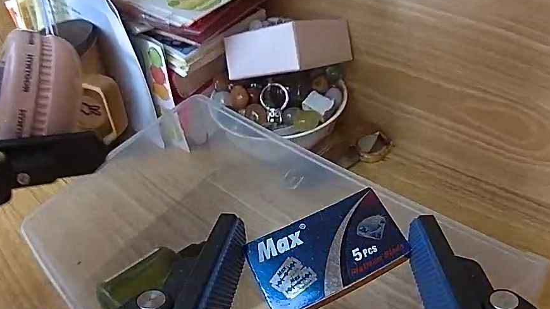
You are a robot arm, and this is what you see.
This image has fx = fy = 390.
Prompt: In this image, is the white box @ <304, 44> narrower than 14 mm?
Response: no

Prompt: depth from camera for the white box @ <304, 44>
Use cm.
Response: 26.2 cm

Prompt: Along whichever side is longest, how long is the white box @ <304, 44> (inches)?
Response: 3.8 in

